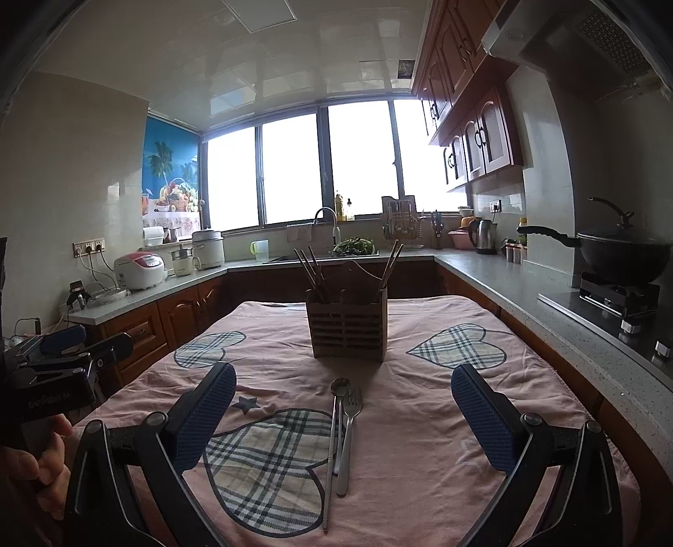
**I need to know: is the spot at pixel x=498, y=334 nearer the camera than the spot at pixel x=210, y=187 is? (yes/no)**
yes

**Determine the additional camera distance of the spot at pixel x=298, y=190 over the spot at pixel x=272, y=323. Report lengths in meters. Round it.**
approx. 1.6 m

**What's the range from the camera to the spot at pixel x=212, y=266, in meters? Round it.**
approx. 1.8 m

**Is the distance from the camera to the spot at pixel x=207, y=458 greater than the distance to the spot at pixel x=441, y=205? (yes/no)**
no

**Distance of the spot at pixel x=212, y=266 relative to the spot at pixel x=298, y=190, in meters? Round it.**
approx. 1.1 m

